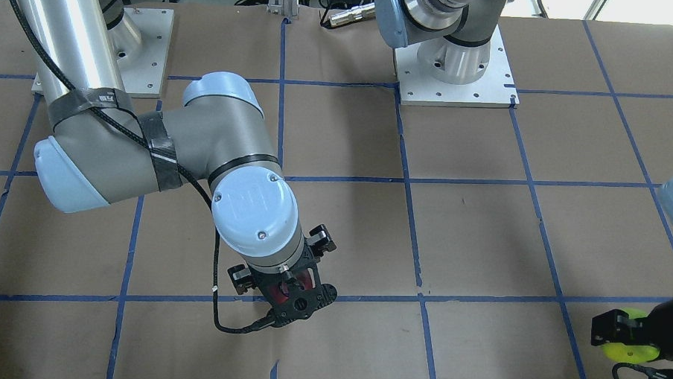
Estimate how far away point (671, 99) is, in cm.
111.7
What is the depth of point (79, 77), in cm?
48.8
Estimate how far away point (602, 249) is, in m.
0.927
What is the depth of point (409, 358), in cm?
81.3
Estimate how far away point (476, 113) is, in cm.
108.1
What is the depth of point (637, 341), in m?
0.689
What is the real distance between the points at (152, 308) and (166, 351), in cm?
7.6
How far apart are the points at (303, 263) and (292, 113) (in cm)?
51.8
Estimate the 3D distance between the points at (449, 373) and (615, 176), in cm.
53.5
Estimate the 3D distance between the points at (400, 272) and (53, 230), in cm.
60.5
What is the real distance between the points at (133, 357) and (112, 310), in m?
0.088
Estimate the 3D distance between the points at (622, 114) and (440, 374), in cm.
70.9
